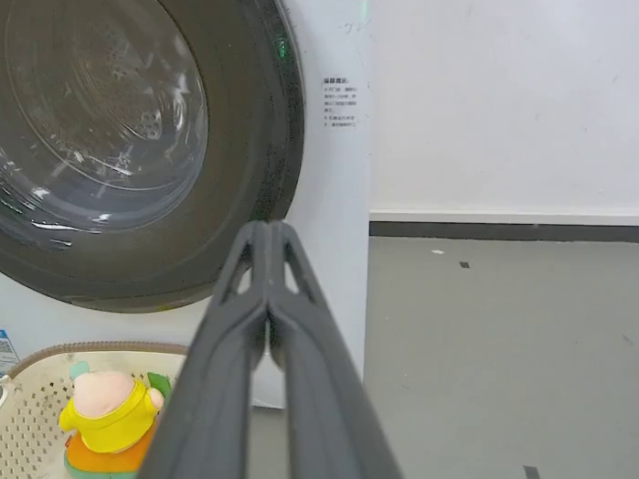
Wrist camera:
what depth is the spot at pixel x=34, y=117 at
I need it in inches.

Approximately 19 in.

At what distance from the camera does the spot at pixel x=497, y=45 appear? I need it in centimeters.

Approximately 85 cm.

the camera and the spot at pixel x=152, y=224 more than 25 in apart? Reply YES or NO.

NO.

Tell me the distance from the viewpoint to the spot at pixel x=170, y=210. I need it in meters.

Approximately 0.50 m.

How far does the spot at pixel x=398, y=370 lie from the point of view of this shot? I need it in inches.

Approximately 30 in.

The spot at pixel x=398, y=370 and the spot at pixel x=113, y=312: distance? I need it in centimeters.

Approximately 46 cm.

